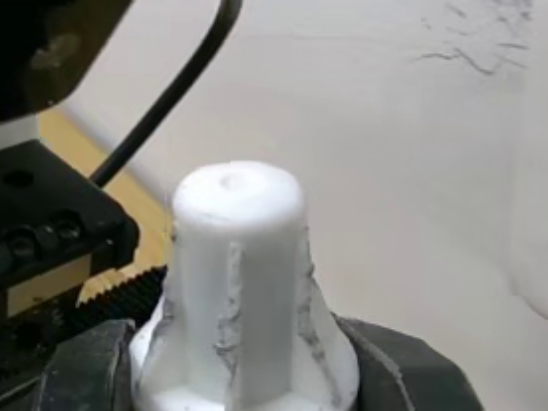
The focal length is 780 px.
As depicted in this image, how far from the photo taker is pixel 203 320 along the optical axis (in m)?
0.08

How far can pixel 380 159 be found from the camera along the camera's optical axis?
33.8 cm

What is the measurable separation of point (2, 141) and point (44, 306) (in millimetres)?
36

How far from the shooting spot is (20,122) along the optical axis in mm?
160

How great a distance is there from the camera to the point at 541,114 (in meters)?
0.21

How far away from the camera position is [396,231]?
13.62 inches

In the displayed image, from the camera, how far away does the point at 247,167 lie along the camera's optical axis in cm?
8.0

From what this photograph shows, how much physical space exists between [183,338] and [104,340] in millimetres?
11

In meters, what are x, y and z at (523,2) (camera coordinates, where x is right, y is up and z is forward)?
(0.076, 0.062, 0.258)

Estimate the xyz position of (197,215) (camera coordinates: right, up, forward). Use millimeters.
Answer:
(-7, -1, 74)

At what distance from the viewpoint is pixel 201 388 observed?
0.08m

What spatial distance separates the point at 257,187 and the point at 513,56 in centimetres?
21.3

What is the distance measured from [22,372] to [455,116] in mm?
197

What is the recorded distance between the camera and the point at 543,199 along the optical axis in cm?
21.9

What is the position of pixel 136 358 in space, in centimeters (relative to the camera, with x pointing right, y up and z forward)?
(-1.5, -1.7, 8.5)

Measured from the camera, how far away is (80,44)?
13.2cm

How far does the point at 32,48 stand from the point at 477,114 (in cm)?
19.8
